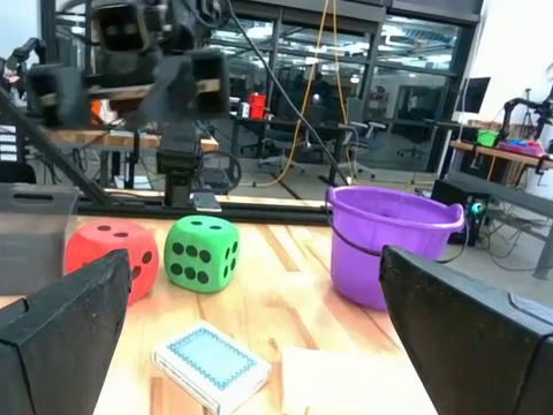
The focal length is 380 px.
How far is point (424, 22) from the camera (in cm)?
464.9
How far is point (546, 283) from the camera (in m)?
2.608
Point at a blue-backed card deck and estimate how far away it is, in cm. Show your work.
Position in the image: (202, 359)
Edge pixels: (188, 391), (232, 339)
Size in pixels = √((232 - 188)² + (391 - 339)²) = 68 px
Physical size ≈ 6.5 cm
Distance from the camera = focal length × physical size / size in pixels = 380 × 6.5 / 68 = 36.3 cm
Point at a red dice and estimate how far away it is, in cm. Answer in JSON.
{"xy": [103, 236], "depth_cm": 42.3}
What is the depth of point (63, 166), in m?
0.667
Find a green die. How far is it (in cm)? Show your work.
Position in the image: (202, 242)
Edge pixels: (195, 291), (207, 217)
Size in pixels = √((207 - 195)² + (291 - 217)²) = 75 px
Physical size ≈ 9.8 cm
Distance from the camera = focal length × physical size / size in pixels = 380 × 9.8 / 75 = 49.7 cm
